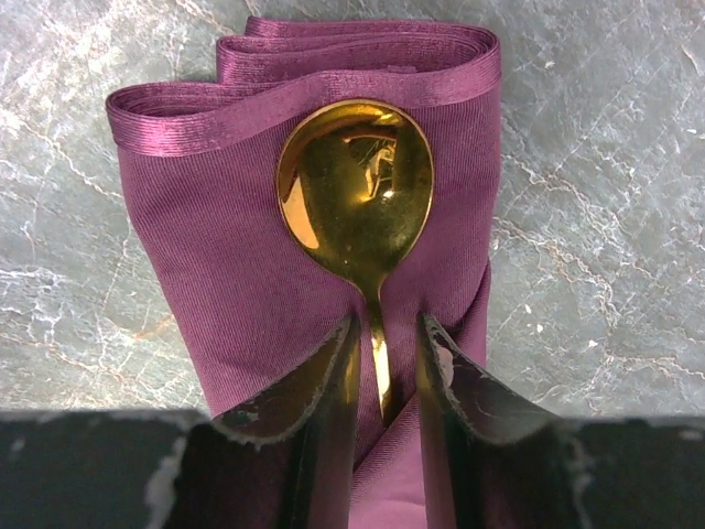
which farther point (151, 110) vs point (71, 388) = Point (71, 388).
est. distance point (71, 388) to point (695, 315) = 22.5 centimetres.
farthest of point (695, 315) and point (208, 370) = Point (695, 315).
